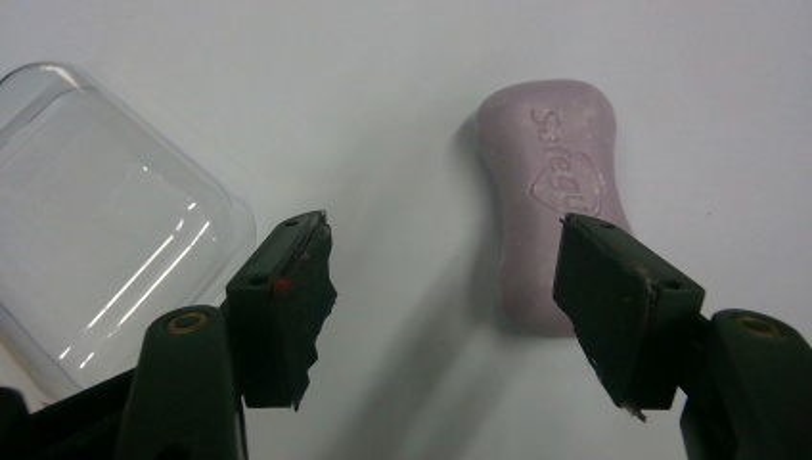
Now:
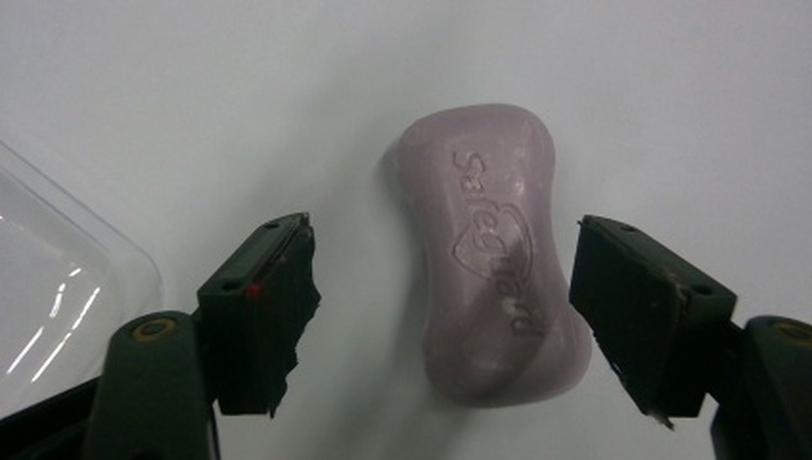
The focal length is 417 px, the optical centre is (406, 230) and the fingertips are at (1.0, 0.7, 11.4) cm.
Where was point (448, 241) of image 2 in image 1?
[526, 182]
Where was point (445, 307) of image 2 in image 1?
[522, 239]
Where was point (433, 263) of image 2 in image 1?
[509, 204]
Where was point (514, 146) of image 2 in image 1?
[584, 106]
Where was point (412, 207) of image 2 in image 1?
[490, 160]
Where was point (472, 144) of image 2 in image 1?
[548, 104]
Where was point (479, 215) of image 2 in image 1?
[554, 161]
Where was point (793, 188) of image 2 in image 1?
out of view
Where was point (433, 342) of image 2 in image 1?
[510, 272]
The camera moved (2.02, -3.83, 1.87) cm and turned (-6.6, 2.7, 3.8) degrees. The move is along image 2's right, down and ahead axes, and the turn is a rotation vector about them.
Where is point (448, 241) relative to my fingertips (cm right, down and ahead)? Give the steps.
In image 1: (526, 182)
Lens distortion: small
With the camera's turn undone = (526, 182) rotated by (6.6, -2.7, -3.8) degrees = (502, 126)
Parallax in y = 126 − 241 = -115 px
Pixels from centre = 126 − 230 = -104 px
Depth = (focal length × move down − pixels from centre × move ahead) / parallax = (417 × (-3.83) − (-104) × 1.87) / (-115) = (-1597.11 − (-194.48)) / (-115) = -1402.63 / (-115) = 12.2 cm
Right of the camera = (x − centre x) × depth / focal length = (448 − 406) × 12.2 / 417 = 1.2 cm
Down from the camera = (y − centre y) × depth / focal length = (241 − 230) × 12.2 / 417 = 0.3 cm
Offset = (right, down, depth) − fingertips = (1.2, 0.3, 12.2) − (1.0, 0.7, 11.4) = (0.2, -0.4, 0.8) cm
Would the fingertips close on that exact spot? maybe
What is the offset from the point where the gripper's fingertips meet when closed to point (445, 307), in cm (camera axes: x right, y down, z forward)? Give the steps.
In image 1: (522, 239)
Lens distortion: small
With the camera's turn undone = (522, 239) rotated by (6.6, -2.7, -3.8) degrees = (500, 184)
Parallax in y = 184 − 307 = -123 px
Pixels from centre = 184 − 230 = -46 px
Depth = (focal length × move down − pixels from centre × move ahead) / parallax = (417 × (-3.83) − (-46) × 1.87) / (-123) = (-1597.11 − (-86.02)) / (-123) = -1511.09 / (-123) = 12.3 cm
Right of the camera = (x − centre x) × depth / focal length = (445 − 406) × 12.3 / 417 = 1.2 cm
Down from the camera = (y − centre y) × depth / focal length = (307 − 230) × 12.3 / 417 = 2.3 cm
Offset = (right, down, depth) − fingertips = (1.2, 2.3, 12.3) − (1.0, 0.7, 11.4) = (0.2, 1.6, 0.9) cm
Would the fingertips close on that exact spot? maybe
